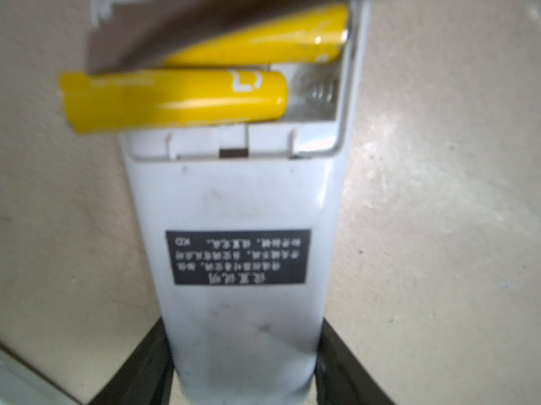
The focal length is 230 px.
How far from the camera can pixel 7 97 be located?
0.053 metres

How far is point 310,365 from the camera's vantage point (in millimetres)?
82

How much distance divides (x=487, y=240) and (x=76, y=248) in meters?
0.145

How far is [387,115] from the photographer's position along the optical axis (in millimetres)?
67

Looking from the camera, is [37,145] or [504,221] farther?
[504,221]

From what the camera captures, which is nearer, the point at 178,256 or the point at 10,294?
the point at 178,256

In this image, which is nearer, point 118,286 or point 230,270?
point 230,270

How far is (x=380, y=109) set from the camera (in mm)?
66

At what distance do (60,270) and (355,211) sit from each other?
108 mm

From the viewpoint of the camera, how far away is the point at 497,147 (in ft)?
0.248

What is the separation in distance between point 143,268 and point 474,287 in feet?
0.415

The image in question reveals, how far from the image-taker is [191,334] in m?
0.071

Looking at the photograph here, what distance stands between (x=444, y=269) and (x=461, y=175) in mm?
35

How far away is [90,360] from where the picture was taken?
99mm

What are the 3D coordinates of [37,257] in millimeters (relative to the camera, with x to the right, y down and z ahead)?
(-85, 19, 74)

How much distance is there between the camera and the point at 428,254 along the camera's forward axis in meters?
0.090

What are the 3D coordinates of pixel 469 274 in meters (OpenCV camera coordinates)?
(0.073, 0.025, 0.097)
